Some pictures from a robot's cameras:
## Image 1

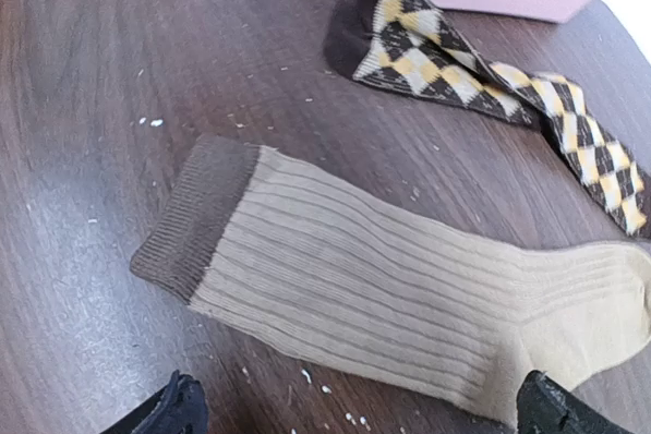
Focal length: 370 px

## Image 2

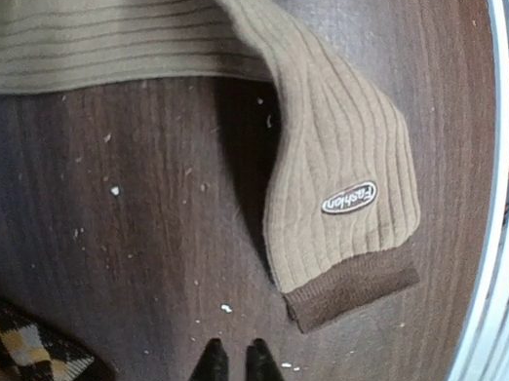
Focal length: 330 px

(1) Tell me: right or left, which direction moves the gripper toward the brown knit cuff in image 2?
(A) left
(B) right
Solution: B
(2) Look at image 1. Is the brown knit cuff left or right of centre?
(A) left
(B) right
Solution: A
